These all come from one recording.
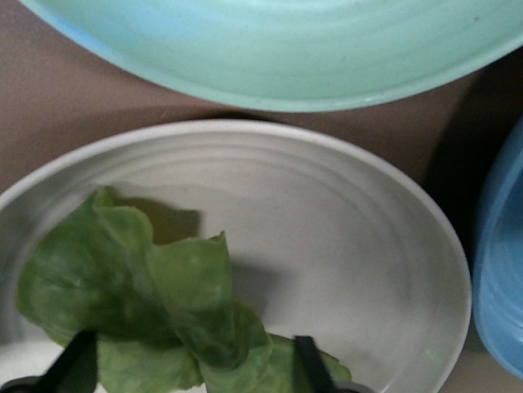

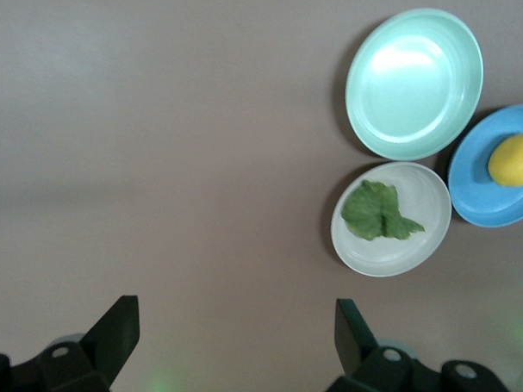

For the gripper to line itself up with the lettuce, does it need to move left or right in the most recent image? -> right
